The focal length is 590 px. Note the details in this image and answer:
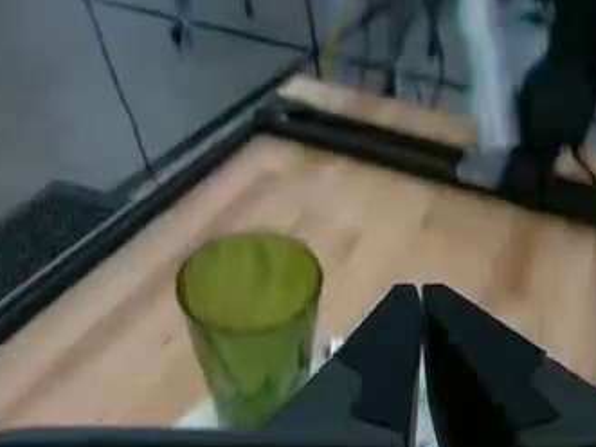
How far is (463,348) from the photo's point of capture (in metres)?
0.077

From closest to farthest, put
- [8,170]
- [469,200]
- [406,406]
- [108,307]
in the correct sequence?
[406,406], [108,307], [469,200], [8,170]

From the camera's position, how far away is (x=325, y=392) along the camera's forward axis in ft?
0.217

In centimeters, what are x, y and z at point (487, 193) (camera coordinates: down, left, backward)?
(-3.8, -23.9, -71.4)

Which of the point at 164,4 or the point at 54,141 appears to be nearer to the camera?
the point at 54,141

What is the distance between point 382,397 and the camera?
0.211 feet

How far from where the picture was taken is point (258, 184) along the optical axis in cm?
73.8

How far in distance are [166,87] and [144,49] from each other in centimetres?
46.8

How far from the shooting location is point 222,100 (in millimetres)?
2746

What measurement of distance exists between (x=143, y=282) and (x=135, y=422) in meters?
0.163

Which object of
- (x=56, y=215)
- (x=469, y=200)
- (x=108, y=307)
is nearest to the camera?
(x=108, y=307)

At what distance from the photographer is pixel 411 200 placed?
2.320 ft

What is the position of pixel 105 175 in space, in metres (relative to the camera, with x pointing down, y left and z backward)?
(-0.177, 0.700, -2.242)

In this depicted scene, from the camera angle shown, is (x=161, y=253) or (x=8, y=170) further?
(x=8, y=170)

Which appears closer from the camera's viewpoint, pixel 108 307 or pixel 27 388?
pixel 27 388

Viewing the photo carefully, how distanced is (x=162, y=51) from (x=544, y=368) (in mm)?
3299

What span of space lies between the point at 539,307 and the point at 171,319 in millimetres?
358

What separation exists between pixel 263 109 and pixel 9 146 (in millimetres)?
1860

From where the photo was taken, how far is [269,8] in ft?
11.904

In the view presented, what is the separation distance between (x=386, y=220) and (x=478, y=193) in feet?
0.446

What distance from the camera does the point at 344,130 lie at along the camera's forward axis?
0.821 metres

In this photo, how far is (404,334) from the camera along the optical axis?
8.2 centimetres

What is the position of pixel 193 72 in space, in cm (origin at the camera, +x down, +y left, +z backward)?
(-75.0, 50.8, -296.7)
